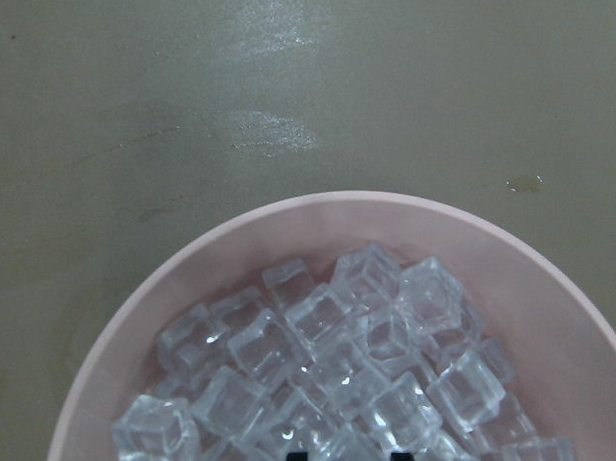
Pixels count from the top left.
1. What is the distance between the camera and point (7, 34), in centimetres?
27.9cm
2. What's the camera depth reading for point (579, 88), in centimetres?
29.1cm
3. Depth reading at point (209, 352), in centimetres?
18.4cm
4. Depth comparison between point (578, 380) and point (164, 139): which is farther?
Point (164, 139)
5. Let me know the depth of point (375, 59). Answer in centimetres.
28.8cm
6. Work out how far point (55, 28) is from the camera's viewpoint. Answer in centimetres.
28.1cm
